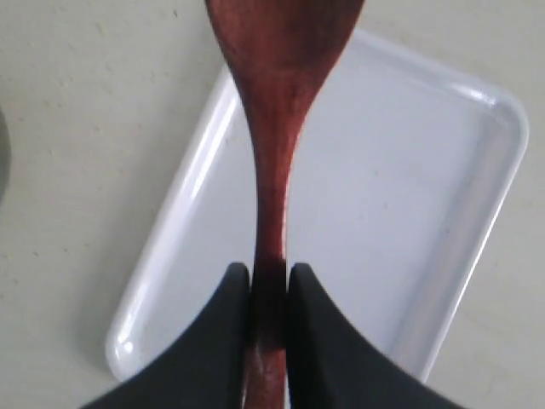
<question>Is the point at (496, 140) more in the foreground than the point at (400, 374)? Answer yes or no.</question>
<answer>no</answer>
<question>If I'm looking through this camera, how far away is the point at (43, 14) (meters)?</question>
<answer>Approximately 0.258 m.</answer>
<question>How far is the point at (43, 14) from the point at (400, 374) (meters)?</question>
<answer>Around 0.282 m, point to point.</answer>
